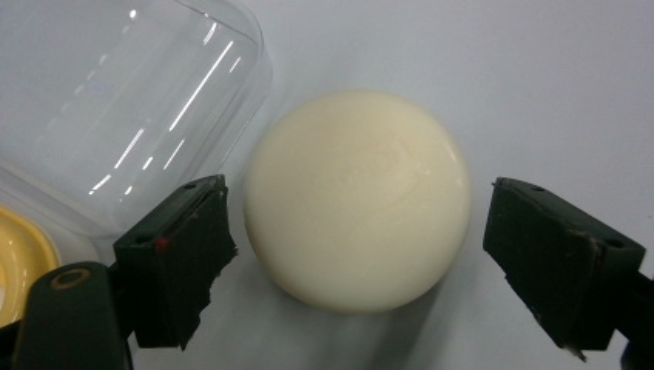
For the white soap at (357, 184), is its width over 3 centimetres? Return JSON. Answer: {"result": true}
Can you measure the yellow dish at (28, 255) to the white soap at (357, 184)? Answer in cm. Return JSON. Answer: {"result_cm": 8.7}
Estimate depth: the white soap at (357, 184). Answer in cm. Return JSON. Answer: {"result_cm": 9.0}
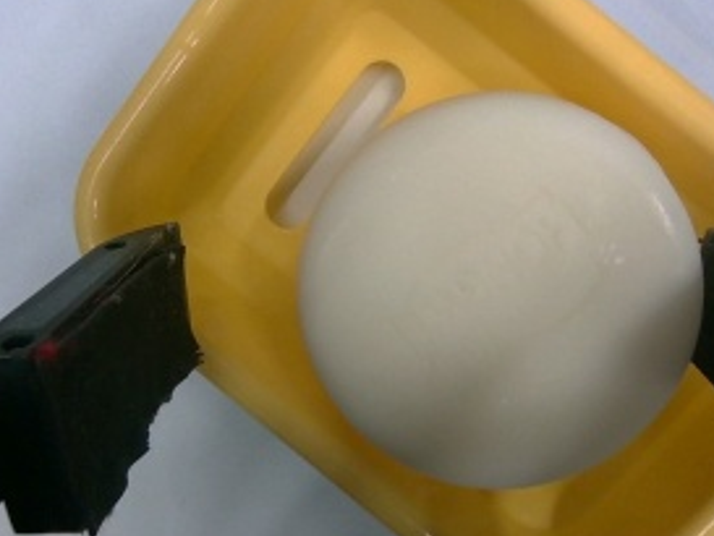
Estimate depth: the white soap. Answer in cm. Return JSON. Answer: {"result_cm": 8.4}
